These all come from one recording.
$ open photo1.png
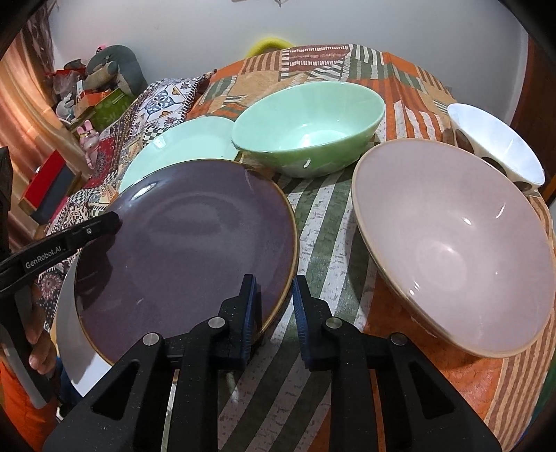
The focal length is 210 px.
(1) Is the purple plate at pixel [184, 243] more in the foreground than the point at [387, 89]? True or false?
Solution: True
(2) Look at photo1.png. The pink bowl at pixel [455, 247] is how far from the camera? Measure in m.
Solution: 0.112 metres
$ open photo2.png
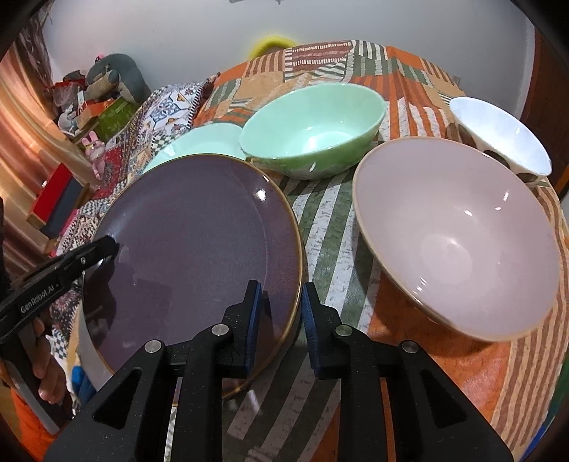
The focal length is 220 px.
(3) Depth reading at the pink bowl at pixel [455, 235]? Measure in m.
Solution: 0.125 metres
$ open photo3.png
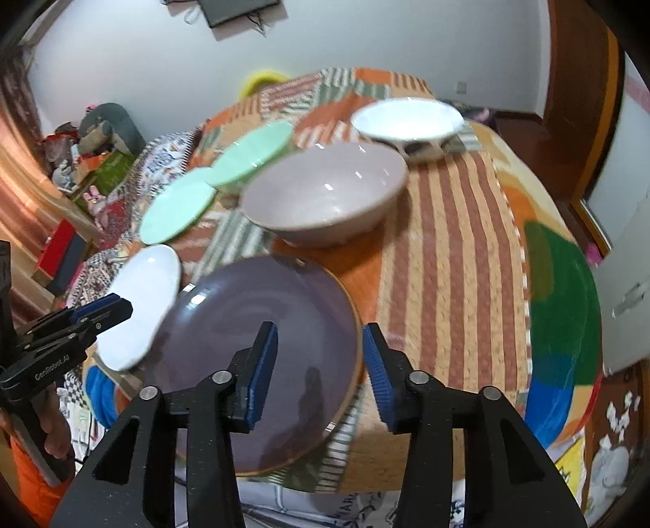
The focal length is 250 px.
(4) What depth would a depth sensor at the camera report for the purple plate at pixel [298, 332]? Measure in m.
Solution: 0.185 metres
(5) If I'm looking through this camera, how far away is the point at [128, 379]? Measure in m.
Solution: 0.212 metres
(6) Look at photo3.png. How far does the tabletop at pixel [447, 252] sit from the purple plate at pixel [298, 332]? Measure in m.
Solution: 0.138 metres
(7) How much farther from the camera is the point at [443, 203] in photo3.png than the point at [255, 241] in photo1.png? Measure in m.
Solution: 0.075 metres
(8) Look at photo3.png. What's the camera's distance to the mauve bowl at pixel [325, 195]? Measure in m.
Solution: 0.267 metres
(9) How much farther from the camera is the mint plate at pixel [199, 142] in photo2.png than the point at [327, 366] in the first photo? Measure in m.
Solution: 0.234 metres
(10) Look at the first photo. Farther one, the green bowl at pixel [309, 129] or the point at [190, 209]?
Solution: The green bowl at pixel [309, 129]
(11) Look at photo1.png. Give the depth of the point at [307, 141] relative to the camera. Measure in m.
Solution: 0.213 metres
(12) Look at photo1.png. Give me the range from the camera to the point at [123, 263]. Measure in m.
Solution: 0.154 metres
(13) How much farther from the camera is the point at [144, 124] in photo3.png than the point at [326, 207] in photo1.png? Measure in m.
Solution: 1.012 metres
